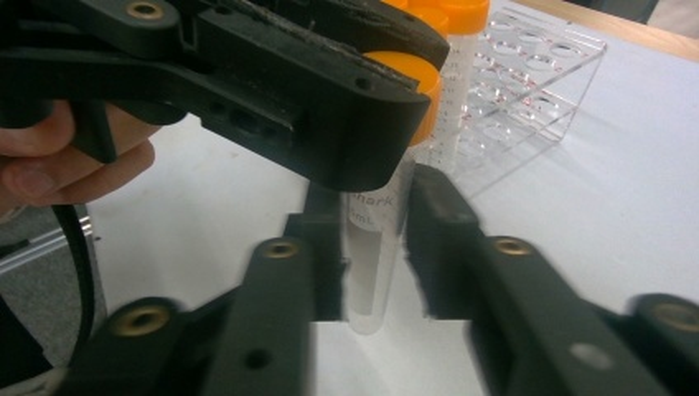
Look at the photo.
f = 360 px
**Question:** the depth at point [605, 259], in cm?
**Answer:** 19.7

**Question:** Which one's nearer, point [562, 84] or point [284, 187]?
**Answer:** point [284, 187]

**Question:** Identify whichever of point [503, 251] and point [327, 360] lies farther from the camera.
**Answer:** point [327, 360]

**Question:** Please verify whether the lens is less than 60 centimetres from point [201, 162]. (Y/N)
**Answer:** Y

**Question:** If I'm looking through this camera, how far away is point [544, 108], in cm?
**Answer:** 28.7

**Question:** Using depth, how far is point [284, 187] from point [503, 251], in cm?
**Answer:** 19.5

